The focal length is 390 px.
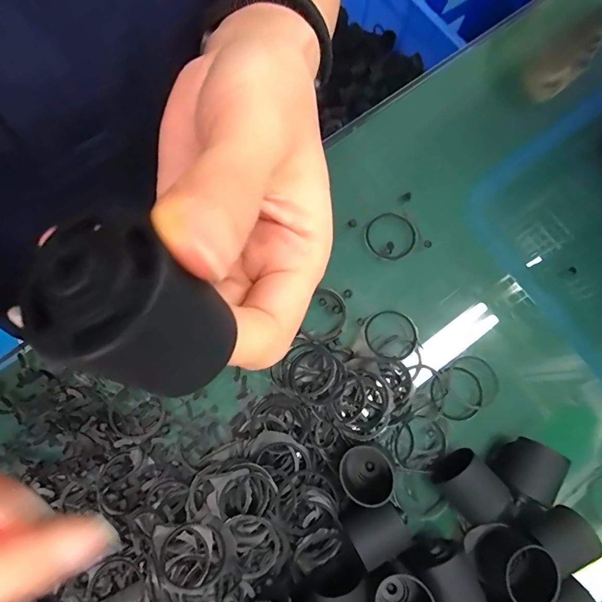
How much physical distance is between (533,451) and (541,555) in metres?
0.056

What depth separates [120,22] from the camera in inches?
5.91

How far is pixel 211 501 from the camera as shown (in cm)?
21.7

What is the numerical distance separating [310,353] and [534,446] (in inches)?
5.55

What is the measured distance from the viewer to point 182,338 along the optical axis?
84 millimetres

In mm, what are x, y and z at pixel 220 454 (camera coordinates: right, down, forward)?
(-50, 95, 234)

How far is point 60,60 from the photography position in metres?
0.146

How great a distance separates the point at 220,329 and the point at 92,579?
8.91 inches

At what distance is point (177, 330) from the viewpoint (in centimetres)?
8.3

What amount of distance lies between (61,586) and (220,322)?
238mm

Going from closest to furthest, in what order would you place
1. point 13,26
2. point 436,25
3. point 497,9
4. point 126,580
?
point 13,26, point 126,580, point 497,9, point 436,25

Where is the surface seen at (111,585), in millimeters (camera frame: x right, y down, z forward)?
(-111, 166, 213)

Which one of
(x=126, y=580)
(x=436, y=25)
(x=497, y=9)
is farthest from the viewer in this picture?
(x=436, y=25)

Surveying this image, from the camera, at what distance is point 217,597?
0.206 meters

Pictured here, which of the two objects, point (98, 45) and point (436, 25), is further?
point (436, 25)

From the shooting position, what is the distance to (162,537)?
20.3 centimetres

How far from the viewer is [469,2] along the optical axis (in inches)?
32.07

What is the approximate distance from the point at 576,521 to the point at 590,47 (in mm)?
969

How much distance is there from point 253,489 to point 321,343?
0.098 m

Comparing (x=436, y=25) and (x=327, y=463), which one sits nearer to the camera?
(x=327, y=463)

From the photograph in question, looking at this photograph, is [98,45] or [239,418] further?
[239,418]

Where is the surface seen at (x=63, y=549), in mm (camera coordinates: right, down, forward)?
(-60, 63, 92)

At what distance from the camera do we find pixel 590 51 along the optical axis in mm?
833
